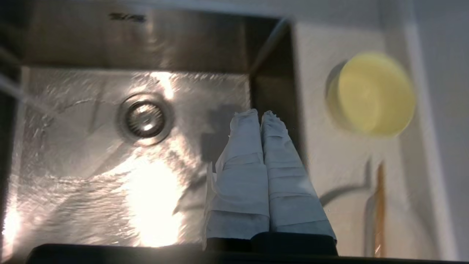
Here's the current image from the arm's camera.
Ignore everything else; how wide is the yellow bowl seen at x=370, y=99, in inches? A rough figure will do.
5 inches.

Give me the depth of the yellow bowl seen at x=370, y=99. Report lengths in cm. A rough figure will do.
36 centimetres.

